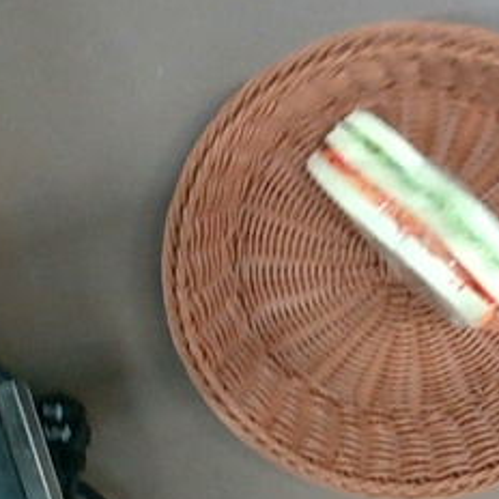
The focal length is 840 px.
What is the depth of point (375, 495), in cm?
53.4
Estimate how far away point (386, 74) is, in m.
0.481
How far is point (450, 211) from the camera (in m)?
0.438
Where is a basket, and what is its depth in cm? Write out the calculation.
Location: (312, 349)
Opposite edges: (414, 22), (414, 497)
Apparent span = 497 - 22 = 475 px
Physical span ≈ 29.2 cm
Distance from the camera = focal length · physical span / apparent span = 840 · 29.2 / 475 = 51.6 cm
